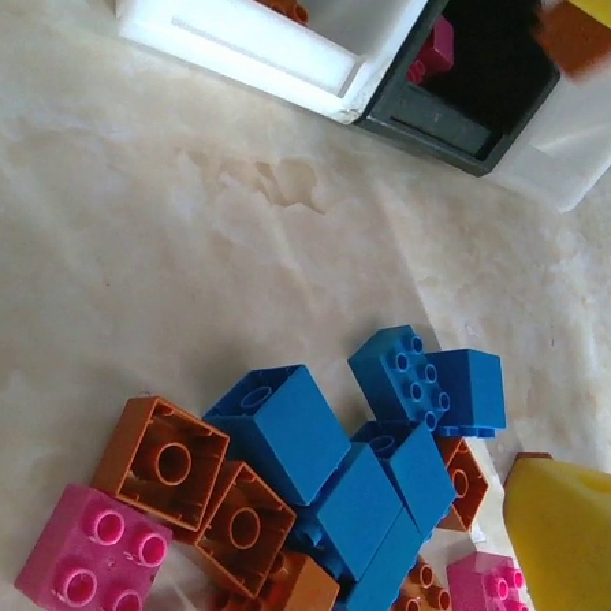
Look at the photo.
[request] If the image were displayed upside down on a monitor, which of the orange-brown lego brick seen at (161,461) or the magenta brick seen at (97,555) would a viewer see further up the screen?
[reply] the magenta brick
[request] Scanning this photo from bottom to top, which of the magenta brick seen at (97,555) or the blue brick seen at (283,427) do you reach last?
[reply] the blue brick
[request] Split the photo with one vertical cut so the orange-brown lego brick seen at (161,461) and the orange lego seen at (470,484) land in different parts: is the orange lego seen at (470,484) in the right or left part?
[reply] right
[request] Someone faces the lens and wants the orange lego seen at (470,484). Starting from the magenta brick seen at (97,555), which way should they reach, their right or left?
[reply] left
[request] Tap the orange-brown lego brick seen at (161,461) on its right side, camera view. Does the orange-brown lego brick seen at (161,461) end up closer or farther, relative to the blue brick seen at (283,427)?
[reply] farther
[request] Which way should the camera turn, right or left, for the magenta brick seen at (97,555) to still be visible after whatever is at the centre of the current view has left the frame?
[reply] left
